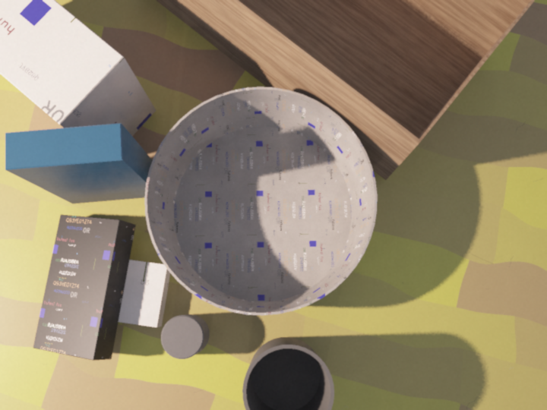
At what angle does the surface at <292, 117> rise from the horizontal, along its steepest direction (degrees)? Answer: About 82 deg
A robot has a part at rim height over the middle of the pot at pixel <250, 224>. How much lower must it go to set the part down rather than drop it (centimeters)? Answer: About 8.1 cm
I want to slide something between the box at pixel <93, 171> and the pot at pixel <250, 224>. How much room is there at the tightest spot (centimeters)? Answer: About 0.4 cm
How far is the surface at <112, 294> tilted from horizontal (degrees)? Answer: About 70 deg
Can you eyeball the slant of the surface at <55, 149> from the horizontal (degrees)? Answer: About 0 deg
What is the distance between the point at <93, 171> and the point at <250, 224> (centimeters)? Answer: About 17.7 cm
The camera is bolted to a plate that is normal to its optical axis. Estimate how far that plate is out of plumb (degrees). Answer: About 80 deg
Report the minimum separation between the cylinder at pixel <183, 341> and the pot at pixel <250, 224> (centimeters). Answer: About 2.4 cm
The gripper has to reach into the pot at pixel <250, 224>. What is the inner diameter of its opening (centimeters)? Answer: About 20.4 cm
